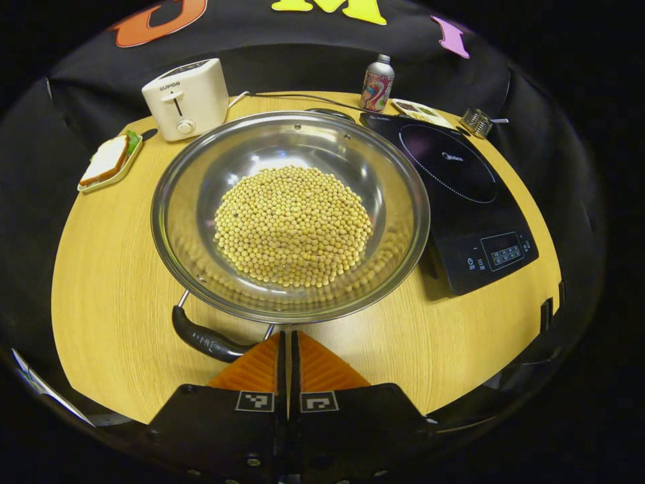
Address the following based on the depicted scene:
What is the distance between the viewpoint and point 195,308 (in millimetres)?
176

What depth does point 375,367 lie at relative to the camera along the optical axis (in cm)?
17.5

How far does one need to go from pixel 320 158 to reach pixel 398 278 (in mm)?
194

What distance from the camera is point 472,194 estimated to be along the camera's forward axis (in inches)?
9.39

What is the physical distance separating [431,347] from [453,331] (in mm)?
38

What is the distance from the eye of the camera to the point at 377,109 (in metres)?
0.386

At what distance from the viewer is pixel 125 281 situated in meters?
0.166

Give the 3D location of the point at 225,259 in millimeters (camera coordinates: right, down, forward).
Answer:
(-95, 20, 195)

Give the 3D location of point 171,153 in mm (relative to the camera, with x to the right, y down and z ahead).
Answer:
(-246, -173, 266)

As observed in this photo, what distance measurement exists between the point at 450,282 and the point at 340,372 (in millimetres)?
146

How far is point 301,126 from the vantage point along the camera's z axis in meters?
0.230

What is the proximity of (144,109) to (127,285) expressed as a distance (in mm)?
578

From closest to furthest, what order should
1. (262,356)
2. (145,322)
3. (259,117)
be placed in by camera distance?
(262,356) → (145,322) → (259,117)

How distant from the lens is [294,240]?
216 mm

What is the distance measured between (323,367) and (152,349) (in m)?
0.186

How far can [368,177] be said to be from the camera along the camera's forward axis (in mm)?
240

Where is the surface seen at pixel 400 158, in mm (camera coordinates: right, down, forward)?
(87, -100, 206)

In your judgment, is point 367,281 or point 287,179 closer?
point 367,281

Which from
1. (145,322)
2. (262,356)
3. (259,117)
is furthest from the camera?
(259,117)

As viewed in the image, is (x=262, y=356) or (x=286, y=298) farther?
(x=286, y=298)

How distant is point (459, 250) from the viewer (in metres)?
0.194

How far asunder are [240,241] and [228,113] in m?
0.350

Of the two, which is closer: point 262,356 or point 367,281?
point 262,356
